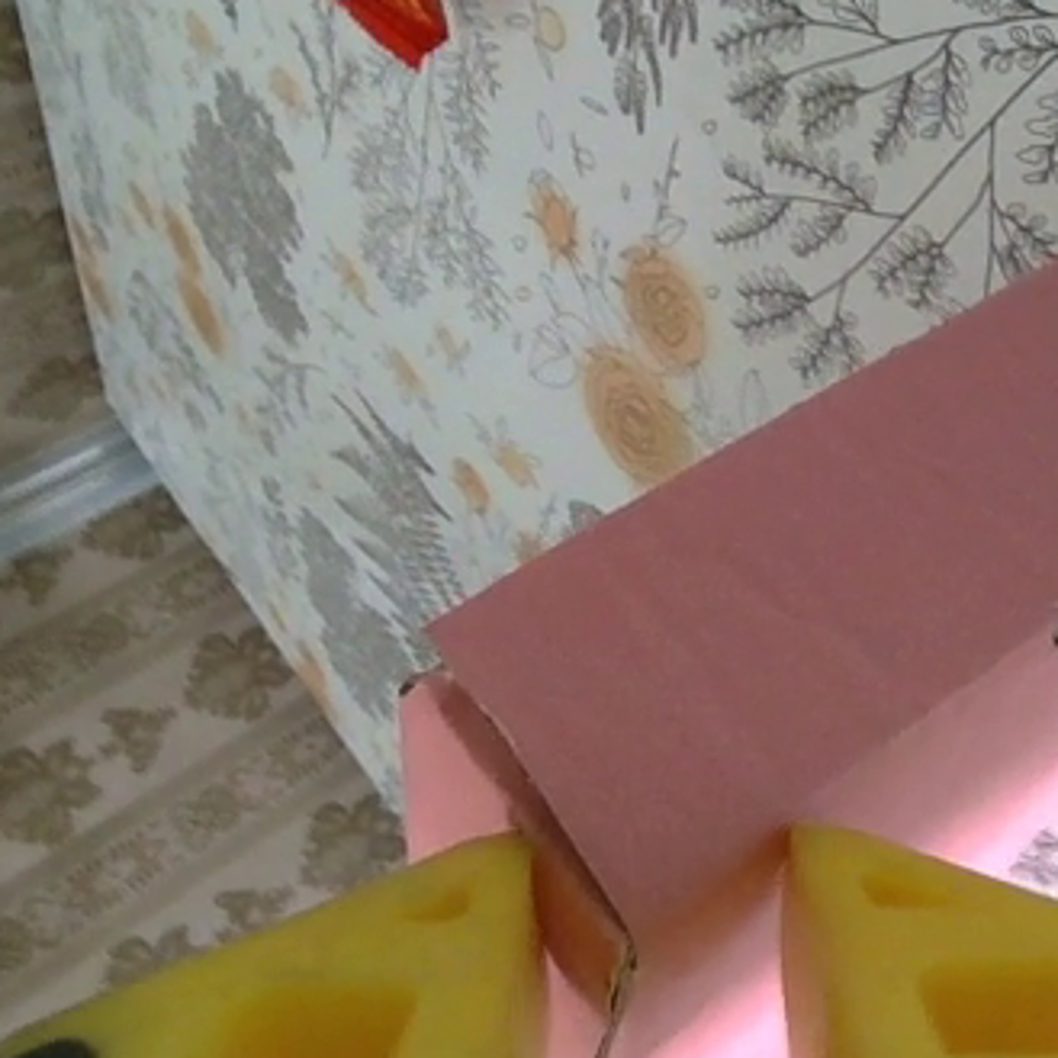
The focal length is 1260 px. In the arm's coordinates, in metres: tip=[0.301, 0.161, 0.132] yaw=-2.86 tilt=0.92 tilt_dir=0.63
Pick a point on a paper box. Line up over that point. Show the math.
Paper box: at (898, 612)
Where the gripper would land: (671, 895)
Offset right in the picture ≈ -0.002 m
Offset up in the picture ≈ 0.011 m
Picture right, in the arm's axes = (cos(yaw), sin(yaw)) = (cos(-2.86), sin(-2.86)) = (-0.961, -0.278)
Picture up, in the arm's axes = (-sin(yaw), cos(yaw)) = (0.278, -0.961)
Move = offset right × picture right + offset up × picture up = -0.002 × (-0.961, -0.278) + 0.011 × (0.278, -0.961) = (0.005, -0.010) m
Goal = tip + move = (0.301, 0.161) + (0.005, -0.010) = (0.306, 0.151) m
Distance to move = √(0.005² + (-0.010)²) = 0.011 m
Lined up before the move (within 0.02 m)? 0.011 < 0.02, so yes
